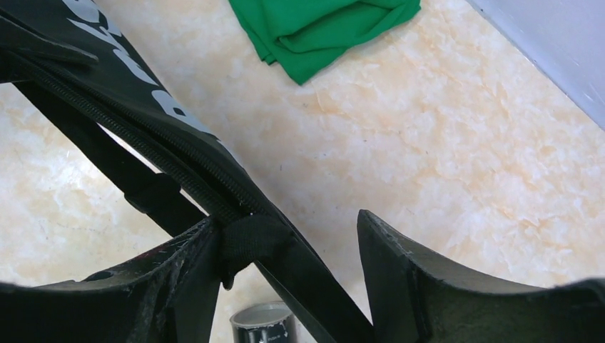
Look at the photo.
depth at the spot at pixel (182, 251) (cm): 9.2
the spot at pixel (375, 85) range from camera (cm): 39.7
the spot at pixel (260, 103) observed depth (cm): 38.2
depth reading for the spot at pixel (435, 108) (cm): 40.2
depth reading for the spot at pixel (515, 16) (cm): 41.2
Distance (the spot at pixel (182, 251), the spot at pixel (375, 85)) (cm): 35.8
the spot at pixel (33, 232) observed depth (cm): 34.6
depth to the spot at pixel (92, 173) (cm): 35.8
